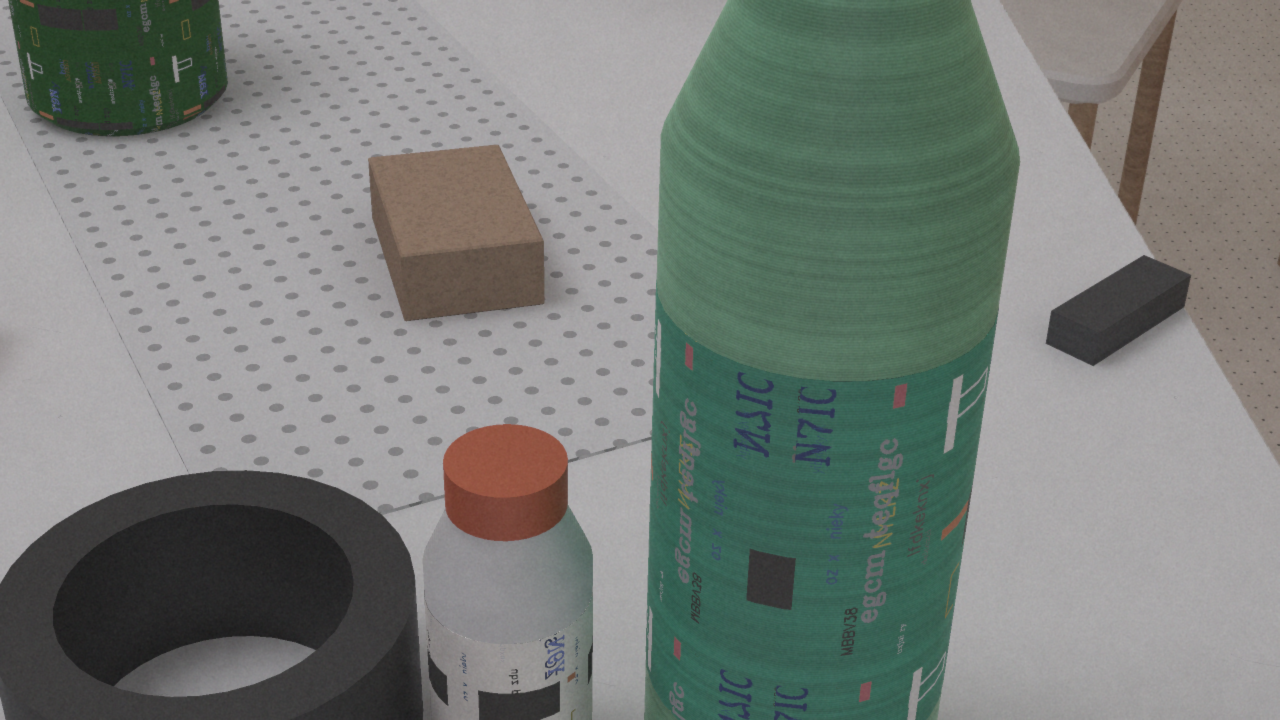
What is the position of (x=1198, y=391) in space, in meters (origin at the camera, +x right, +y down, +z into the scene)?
(0.199, 0.011, 0.643)

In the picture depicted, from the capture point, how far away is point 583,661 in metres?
0.457

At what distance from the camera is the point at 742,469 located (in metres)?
0.390

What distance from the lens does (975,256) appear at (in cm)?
36.8

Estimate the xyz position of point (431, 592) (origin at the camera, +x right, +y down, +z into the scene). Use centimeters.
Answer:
(-5.1, 5.7, 44.3)

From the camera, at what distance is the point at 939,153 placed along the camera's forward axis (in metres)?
0.354

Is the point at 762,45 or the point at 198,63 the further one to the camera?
the point at 198,63

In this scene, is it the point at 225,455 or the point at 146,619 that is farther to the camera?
the point at 225,455

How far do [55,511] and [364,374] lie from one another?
0.118m

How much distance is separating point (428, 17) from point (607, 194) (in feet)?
0.692

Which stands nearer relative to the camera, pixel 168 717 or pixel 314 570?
pixel 168 717

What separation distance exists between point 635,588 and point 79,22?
0.381 metres

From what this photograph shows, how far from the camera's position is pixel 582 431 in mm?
613

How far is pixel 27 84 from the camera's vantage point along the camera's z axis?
2.609 ft

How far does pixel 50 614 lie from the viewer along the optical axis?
459mm

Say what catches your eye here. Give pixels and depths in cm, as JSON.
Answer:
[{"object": "box", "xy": [456, 232], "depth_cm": 66.9}]

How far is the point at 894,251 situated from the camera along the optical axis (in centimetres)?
35.6

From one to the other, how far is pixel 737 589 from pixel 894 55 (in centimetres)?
12.9
